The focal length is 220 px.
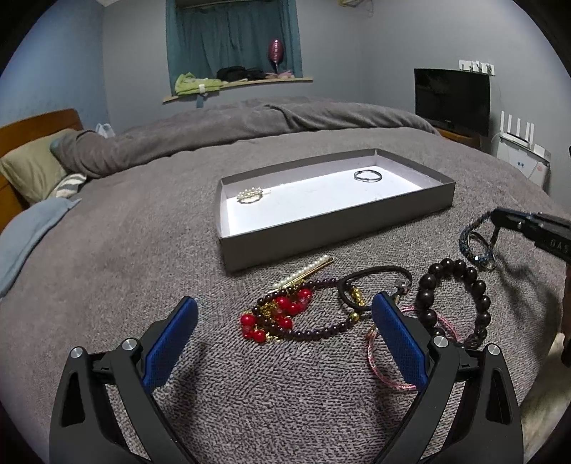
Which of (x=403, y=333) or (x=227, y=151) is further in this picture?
(x=227, y=151)

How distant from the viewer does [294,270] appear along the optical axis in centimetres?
18.2

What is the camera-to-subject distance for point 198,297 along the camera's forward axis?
6.43 inches

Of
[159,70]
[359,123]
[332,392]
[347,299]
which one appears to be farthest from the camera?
[159,70]

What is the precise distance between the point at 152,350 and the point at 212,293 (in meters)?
0.107

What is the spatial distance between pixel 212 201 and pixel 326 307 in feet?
0.855

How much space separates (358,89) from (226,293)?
2.883 metres

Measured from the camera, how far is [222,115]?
796 mm

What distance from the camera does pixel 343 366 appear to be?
10.8 cm

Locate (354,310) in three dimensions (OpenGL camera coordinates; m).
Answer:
(0.046, -0.050, -0.137)

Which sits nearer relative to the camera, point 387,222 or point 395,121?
point 387,222

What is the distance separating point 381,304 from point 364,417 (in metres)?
0.068

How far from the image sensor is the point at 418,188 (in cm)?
29.0

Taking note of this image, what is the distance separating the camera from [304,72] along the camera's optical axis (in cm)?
196.5

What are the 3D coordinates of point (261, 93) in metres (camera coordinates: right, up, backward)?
(-0.257, 1.533, -2.003)

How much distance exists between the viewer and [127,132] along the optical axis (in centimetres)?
93.6

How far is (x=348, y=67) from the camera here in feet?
6.516

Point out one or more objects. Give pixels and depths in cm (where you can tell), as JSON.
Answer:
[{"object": "grey tray", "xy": [321, 234], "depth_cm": 19.3}, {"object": "pink cord bracelet", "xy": [387, 381]}, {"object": "pearl clip", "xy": [250, 195], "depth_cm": 33.0}, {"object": "dark wooden bead bracelet", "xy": [460, 296]}, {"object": "purple bead strand", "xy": [321, 330]}, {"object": "black hair tie", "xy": [375, 282]}]
